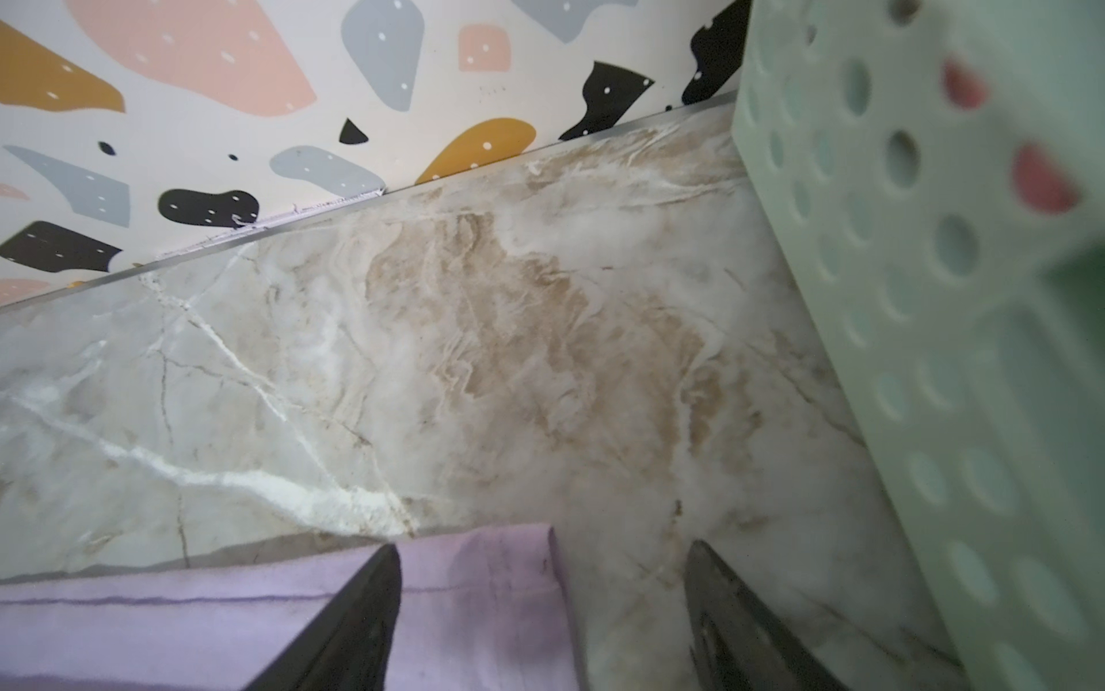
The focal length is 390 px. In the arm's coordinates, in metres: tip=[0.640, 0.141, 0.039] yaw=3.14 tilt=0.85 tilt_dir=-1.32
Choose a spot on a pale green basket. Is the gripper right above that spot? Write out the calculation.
Pale green basket: at (953, 286)
Spot straight below the gripper: (552, 555)
Error right in the picture ≈ 0.073 m
Error up in the picture ≈ 0.040 m
Picture right, in the arm's axes = (cos(yaw), sin(yaw)) = (cos(3.14), sin(3.14)) = (-1.000, 0.002)
Picture up, in the arm's axes = (-sin(yaw), cos(yaw)) = (-0.002, -1.000)
Move = error right × picture right + error up × picture up = 0.073 × (-1.000, 0.002) + 0.040 × (-0.002, -1.000) = (-0.073, -0.040) m
New position = tip + move = (0.640, 0.141) + (-0.073, -0.040) = (0.567, 0.101) m
Distance to move = √((-0.073)² + (-0.040)²) = 0.083 m
Lined up (within 0.02 m)? 0.083 ≥ 0.02, so no
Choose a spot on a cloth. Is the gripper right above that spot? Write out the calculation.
Cloth: at (170, 629)
Spot straight below the gripper: (552, 555)
Error right in the picture ≈ -0.128 m
Error up in the picture ≈ -0.023 m
Picture right, in the arm's axes = (cos(yaw), sin(yaw)) = (cos(3.14), sin(3.14)) = (-1.000, 0.002)
Picture up, in the arm's axes = (-sin(yaw), cos(yaw)) = (-0.002, -1.000)
Move = error right × picture right + error up × picture up = -0.128 × (-1.000, 0.002) + (-0.023) × (-0.002, -1.000) = (0.128, 0.023) m
New position = tip + move = (0.640, 0.141) + (0.128, 0.023) = (0.768, 0.164) m
Distance to move = √(0.128² + 0.023²) = 0.130 m
Lined up (within 0.02 m)? 0.130 ≥ 0.02, so no
